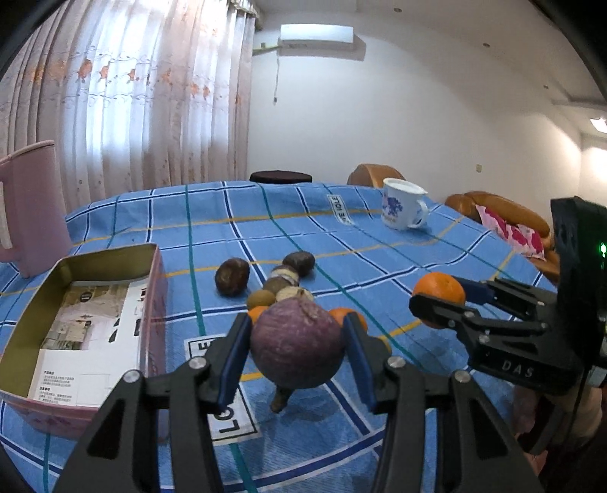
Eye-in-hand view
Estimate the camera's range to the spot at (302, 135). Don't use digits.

two hundred thirty-three centimetres

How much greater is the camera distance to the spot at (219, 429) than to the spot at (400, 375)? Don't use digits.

four centimetres

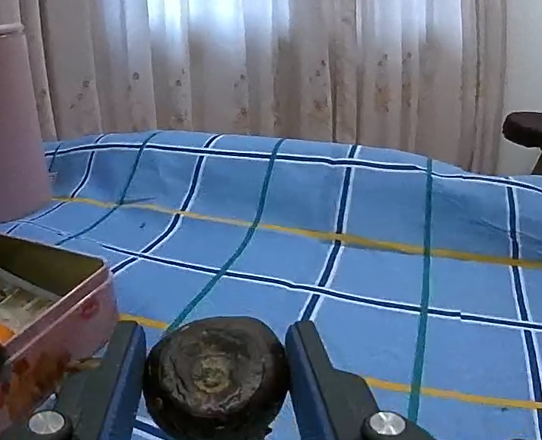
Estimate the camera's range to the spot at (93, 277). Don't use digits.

twenty-six centimetres

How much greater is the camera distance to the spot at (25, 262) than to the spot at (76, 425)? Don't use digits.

twenty-five centimetres

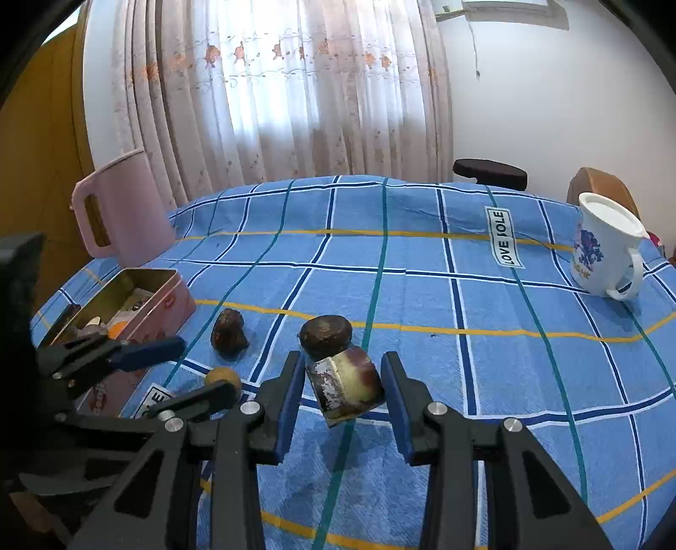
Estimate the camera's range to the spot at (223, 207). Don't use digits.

forty-two centimetres

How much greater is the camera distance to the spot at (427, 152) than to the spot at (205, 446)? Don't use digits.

one hundred seventy-five centimetres

